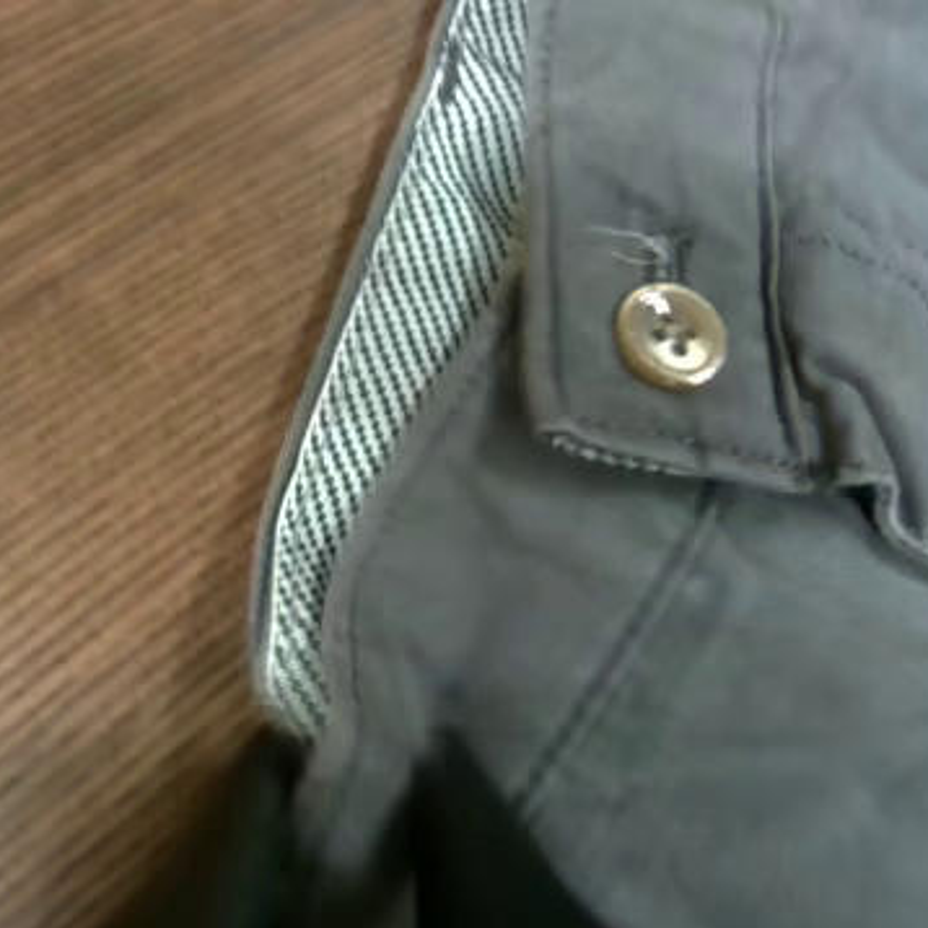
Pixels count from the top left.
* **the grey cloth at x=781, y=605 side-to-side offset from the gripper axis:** 6 centimetres to the right
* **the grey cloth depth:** 12 centimetres
